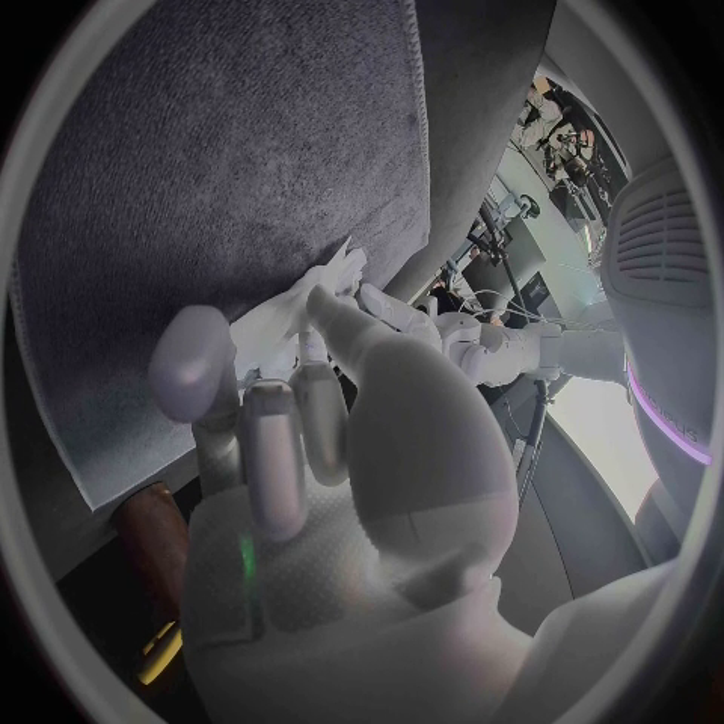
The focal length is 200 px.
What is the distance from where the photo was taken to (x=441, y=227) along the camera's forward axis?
261 millimetres

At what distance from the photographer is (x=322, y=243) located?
0.372 ft

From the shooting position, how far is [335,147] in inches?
2.60

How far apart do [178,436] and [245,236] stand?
153 mm

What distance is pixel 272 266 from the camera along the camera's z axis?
0.097 m

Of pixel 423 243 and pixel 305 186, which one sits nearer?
pixel 305 186

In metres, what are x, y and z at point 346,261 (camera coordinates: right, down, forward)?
(-0.007, -0.062, 0.150)

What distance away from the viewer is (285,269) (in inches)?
4.22

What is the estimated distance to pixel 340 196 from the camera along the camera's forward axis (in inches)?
3.63

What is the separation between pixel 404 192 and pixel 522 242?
4.390 feet

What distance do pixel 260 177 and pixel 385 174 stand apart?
0.076 meters

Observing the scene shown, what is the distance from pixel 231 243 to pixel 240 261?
11 millimetres

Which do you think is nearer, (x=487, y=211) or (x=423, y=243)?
(x=423, y=243)

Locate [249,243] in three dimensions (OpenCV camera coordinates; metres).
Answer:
(-0.045, -0.041, 0.075)

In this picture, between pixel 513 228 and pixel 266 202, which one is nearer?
pixel 266 202

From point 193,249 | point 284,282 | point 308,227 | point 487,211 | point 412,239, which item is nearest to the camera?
point 193,249

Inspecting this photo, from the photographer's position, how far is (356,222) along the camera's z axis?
0.121 meters

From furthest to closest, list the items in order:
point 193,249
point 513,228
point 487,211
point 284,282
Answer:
1. point 513,228
2. point 487,211
3. point 284,282
4. point 193,249

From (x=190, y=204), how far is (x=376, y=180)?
0.312 ft

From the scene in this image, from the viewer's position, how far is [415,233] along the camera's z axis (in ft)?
0.664

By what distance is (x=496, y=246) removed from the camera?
0.591m

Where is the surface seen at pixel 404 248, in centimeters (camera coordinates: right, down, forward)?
(5.7, -10.6, 21.9)

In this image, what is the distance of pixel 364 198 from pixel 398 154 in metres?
0.029
